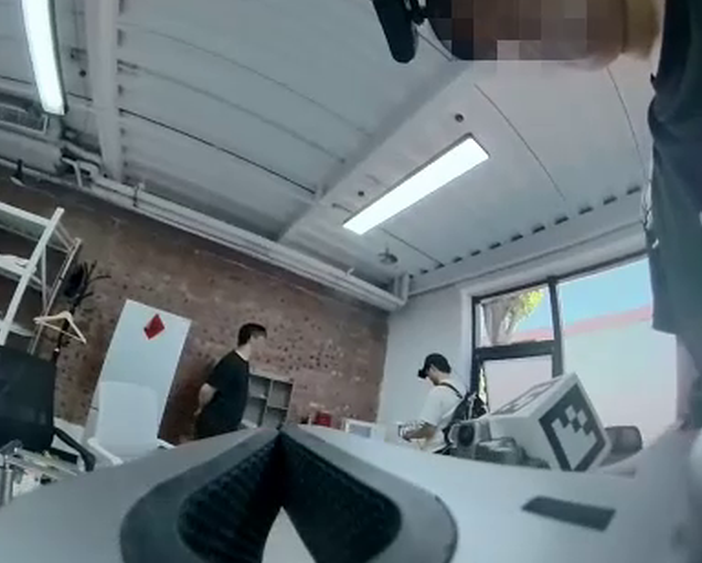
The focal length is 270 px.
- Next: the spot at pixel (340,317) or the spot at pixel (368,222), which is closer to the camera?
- the spot at pixel (368,222)
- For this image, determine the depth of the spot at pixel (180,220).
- 2.30 metres
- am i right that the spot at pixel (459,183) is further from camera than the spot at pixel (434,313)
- no
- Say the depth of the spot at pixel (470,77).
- 1.28 metres
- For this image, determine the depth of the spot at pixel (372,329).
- 3.83 metres
